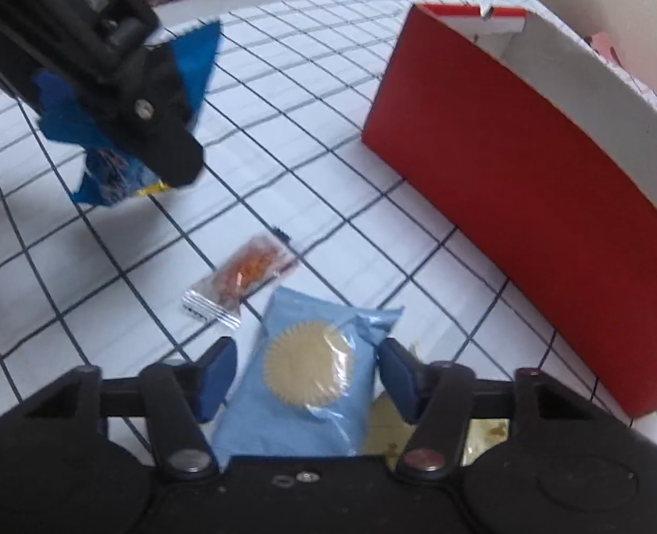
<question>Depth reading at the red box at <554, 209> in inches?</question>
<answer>7.3 inches.</answer>
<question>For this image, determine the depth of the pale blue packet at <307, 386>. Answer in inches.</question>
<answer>4.9 inches.</answer>
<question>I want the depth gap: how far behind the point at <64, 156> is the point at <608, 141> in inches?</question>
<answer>3.9 inches.</answer>
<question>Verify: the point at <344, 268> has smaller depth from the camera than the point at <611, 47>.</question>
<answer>Yep.</answer>
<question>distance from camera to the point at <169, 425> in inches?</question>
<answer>2.6 inches.</answer>
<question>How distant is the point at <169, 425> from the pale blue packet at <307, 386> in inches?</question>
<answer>2.5 inches.</answer>
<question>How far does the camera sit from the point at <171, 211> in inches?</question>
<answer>7.9 inches.</answer>
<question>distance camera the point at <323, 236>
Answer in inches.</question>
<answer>8.5 inches.</answer>
